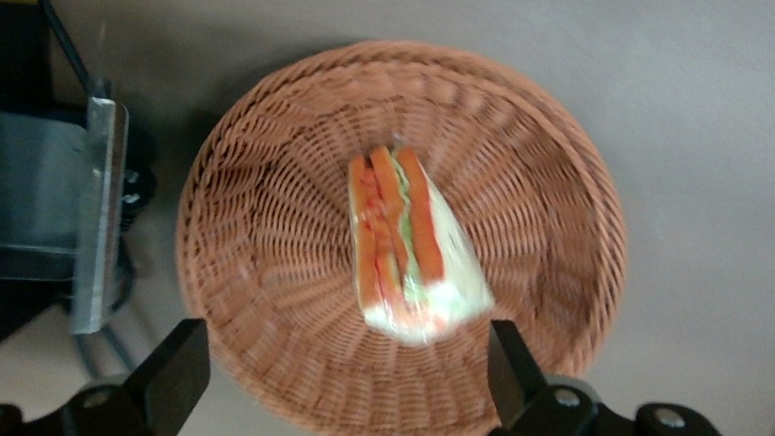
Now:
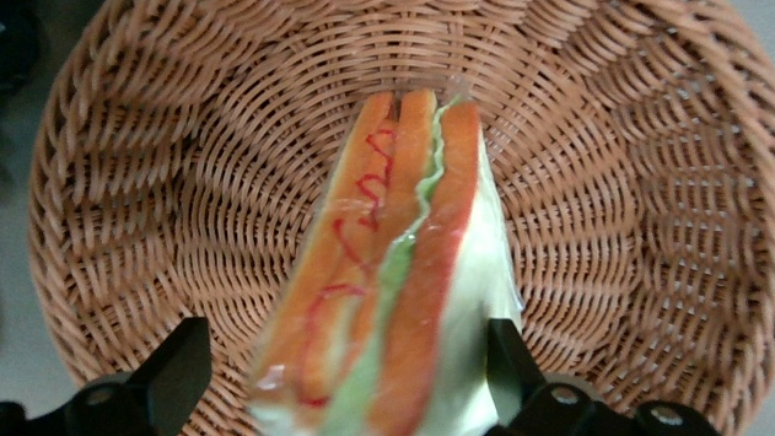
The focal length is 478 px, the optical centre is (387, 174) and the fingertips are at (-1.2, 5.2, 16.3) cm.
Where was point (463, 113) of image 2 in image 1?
[407, 154]
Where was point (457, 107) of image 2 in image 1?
[403, 151]
